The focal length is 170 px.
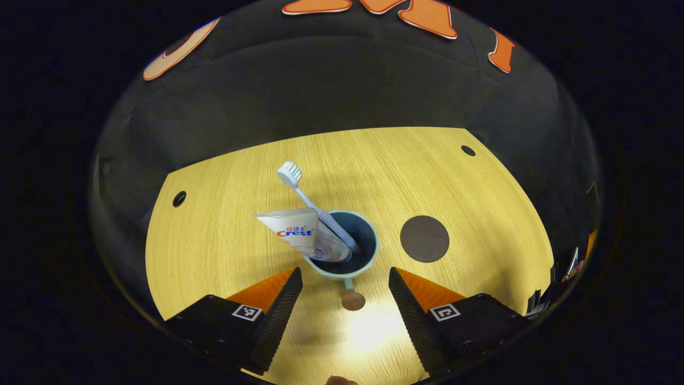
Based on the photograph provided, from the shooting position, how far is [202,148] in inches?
15.10

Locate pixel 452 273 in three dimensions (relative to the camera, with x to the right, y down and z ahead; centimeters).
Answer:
(19.6, 15.6, 22.6)

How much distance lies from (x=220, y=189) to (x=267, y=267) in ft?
0.86

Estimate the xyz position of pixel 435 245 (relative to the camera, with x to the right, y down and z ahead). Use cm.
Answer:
(16.8, 10.2, 26.3)

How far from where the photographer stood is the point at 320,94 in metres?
0.34

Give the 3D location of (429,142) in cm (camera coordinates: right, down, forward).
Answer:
(26.2, -18.2, 44.4)

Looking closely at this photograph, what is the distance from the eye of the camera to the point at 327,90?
0.33 meters

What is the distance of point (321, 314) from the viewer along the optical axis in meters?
0.20

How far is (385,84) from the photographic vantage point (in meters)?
0.34

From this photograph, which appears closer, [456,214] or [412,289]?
[412,289]

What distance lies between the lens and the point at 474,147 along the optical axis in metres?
0.44

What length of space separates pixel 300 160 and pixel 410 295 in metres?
0.39

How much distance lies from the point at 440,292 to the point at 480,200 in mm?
359

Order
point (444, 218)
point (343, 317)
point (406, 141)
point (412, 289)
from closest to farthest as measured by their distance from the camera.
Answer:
point (412, 289)
point (343, 317)
point (444, 218)
point (406, 141)

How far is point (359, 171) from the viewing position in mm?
373

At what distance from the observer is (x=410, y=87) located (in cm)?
34.3

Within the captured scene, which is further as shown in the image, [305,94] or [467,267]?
[305,94]

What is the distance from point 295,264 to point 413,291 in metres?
0.21

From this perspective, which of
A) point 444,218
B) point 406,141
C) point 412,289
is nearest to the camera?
point 412,289

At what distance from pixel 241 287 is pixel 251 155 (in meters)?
0.38

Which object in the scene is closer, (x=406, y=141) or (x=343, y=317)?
(x=343, y=317)

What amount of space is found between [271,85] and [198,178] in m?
0.37

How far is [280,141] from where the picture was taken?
0.45 metres
